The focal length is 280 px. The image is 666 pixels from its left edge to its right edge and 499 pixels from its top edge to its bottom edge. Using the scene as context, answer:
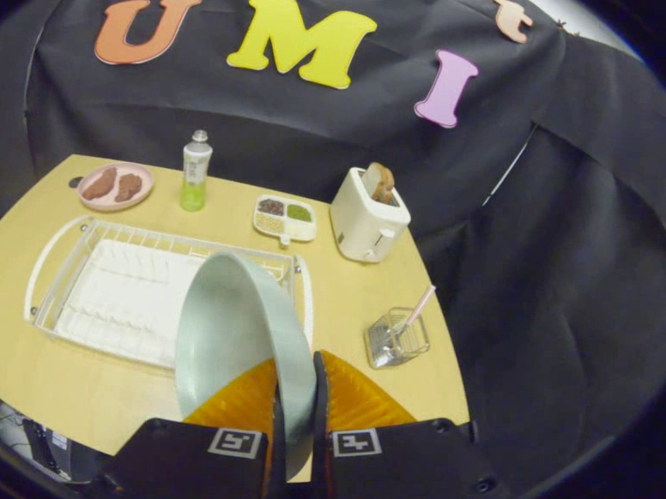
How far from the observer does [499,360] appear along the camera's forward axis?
70.0cm

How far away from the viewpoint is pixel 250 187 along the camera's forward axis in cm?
78.7

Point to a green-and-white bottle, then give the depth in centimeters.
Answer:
(194,171), 52.7 centimeters

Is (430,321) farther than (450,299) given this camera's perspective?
No

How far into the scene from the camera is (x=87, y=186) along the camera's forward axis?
0.487 metres

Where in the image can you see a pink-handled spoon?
(417, 309)

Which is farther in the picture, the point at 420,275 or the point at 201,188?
the point at 420,275

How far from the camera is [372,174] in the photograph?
65.6 centimetres

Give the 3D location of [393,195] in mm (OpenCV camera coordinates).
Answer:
(153, -153, 671)

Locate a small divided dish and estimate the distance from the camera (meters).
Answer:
[285,217], 0.702 meters

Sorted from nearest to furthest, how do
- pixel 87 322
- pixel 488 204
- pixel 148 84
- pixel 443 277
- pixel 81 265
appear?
1. pixel 87 322
2. pixel 81 265
3. pixel 148 84
4. pixel 488 204
5. pixel 443 277

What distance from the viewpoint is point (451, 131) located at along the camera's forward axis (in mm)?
787

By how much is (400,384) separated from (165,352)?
42.0 cm

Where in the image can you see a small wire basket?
(396,338)

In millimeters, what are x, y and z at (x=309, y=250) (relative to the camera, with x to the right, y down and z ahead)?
(-56, 4, 664)

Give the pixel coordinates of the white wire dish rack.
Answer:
[108, 292]

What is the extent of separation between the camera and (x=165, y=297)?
407mm

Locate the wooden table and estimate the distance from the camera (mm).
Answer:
(340, 292), 601 mm

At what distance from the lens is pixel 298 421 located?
0.089 m

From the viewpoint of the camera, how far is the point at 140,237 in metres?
0.467

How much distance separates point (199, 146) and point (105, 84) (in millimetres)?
476

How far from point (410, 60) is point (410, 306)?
0.792m

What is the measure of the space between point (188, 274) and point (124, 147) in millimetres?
600
